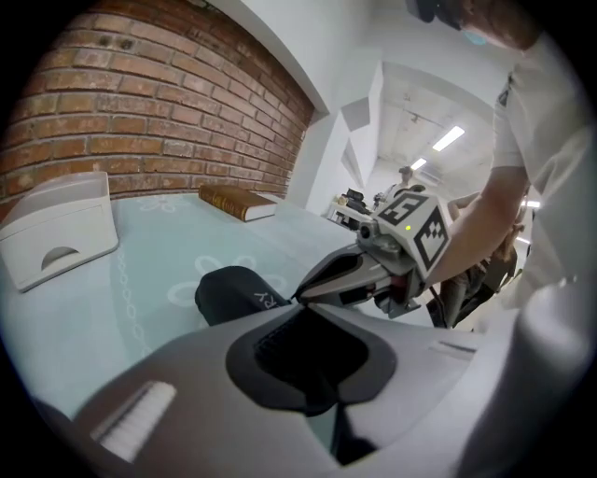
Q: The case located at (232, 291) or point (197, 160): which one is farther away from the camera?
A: Point (197, 160)
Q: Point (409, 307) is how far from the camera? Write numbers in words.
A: Sixteen centimetres
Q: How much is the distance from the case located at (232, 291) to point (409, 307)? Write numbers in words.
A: Twenty-two centimetres
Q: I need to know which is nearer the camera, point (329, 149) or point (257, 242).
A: Point (257, 242)
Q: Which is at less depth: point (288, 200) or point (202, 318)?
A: Point (202, 318)
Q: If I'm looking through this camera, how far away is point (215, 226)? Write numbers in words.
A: Thirty centimetres
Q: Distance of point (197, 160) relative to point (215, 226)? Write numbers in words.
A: Thirty-six centimetres
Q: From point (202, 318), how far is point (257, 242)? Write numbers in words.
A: Twenty centimetres
